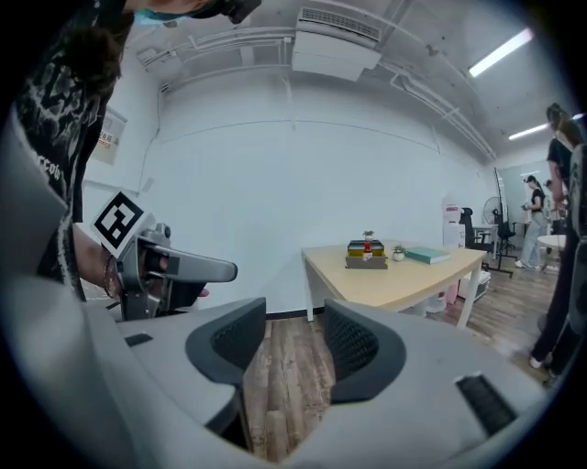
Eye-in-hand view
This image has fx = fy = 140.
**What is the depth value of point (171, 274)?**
12 cm

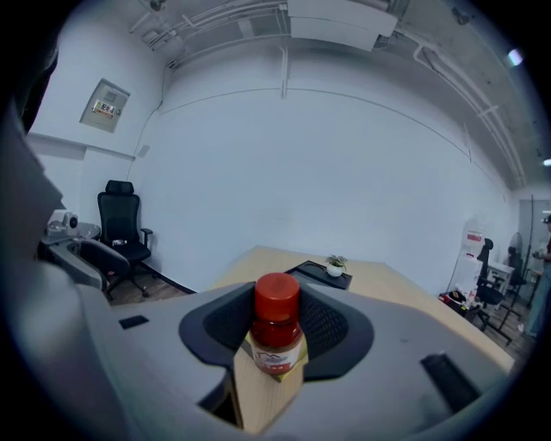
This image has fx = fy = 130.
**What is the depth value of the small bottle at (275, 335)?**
8 cm

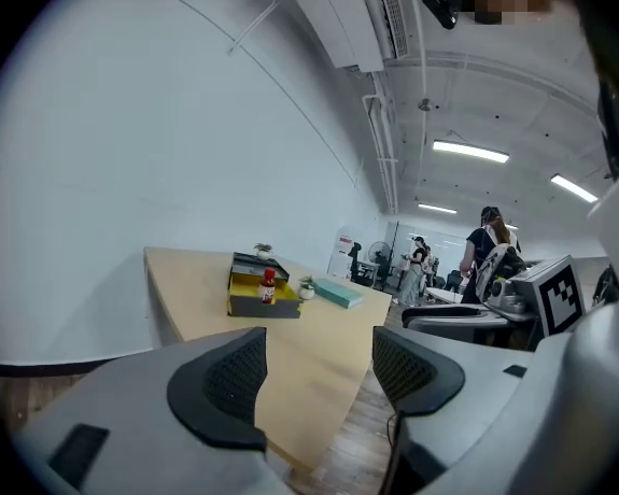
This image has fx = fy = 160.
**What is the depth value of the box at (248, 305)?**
38 cm

